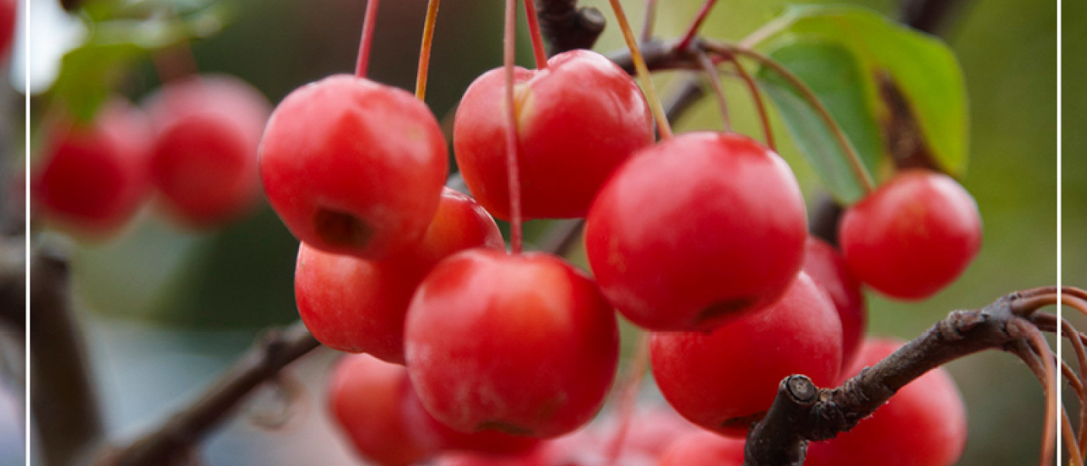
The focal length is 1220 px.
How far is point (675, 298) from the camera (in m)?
0.118
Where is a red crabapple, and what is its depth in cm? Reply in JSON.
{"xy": [696, 231], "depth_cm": 11.7}
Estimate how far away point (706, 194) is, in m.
0.117
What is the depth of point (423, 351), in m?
0.122
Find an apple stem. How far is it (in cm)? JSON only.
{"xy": [757, 102], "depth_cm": 16.0}
